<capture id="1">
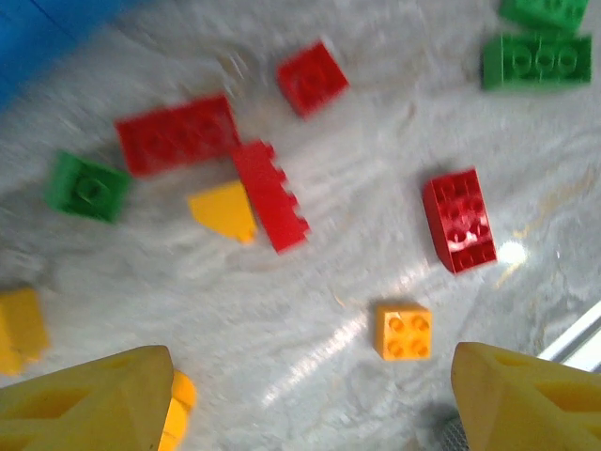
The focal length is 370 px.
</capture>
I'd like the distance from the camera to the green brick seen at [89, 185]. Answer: approximately 205 millimetres
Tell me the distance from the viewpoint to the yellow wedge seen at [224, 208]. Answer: approximately 204 millimetres
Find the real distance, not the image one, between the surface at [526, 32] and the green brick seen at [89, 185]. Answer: approximately 300 millimetres
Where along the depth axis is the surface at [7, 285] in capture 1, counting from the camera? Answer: approximately 222 millimetres
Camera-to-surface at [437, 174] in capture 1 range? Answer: approximately 251 millimetres
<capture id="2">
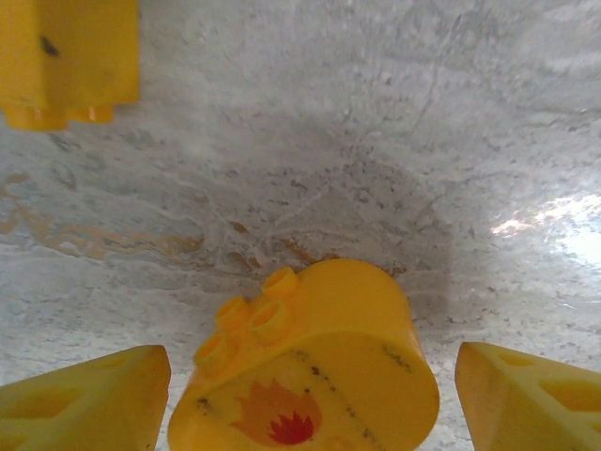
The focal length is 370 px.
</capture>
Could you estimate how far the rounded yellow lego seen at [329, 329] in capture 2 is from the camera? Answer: approximately 72 millimetres
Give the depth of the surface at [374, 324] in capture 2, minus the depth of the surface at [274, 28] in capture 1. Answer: -159 millimetres
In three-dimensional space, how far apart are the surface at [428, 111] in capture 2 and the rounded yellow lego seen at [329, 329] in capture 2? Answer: approximately 54 millimetres
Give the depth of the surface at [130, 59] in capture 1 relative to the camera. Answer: approximately 223 millimetres
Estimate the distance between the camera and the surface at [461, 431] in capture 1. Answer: approximately 240 millimetres
